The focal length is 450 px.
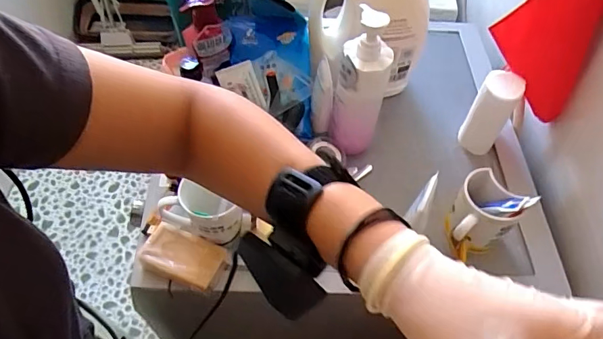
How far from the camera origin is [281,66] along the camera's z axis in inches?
27.77

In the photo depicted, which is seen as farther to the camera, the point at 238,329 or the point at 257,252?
the point at 238,329

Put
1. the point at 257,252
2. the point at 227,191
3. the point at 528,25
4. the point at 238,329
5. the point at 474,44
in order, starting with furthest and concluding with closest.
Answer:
the point at 238,329
the point at 474,44
the point at 528,25
the point at 227,191
the point at 257,252

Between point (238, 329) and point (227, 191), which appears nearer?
point (227, 191)

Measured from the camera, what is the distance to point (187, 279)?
1.874 feet

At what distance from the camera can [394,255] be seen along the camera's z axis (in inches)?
9.38

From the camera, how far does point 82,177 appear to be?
62.67 inches

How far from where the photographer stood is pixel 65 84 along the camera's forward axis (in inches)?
10.30

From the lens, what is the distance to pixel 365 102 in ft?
2.075

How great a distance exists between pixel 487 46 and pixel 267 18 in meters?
0.486

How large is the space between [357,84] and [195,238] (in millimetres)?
298

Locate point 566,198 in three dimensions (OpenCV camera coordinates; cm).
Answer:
(40.8, 4.5, 69.4)

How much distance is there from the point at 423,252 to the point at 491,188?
1.286 feet

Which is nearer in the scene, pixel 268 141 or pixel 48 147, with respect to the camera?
pixel 48 147

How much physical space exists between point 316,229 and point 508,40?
1.836 ft

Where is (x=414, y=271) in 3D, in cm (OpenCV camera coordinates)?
(5.8, 5.2, 23.0)

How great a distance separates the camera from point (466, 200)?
0.594 metres

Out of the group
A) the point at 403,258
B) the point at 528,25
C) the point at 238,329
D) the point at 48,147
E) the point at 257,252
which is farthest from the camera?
the point at 238,329

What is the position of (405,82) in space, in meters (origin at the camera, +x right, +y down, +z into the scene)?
(0.179, -0.151, 0.778)

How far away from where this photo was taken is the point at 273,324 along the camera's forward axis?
1.087 meters

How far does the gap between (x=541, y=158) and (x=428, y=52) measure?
0.354m

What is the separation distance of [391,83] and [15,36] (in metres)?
0.624

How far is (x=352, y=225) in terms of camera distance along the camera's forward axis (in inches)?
10.10
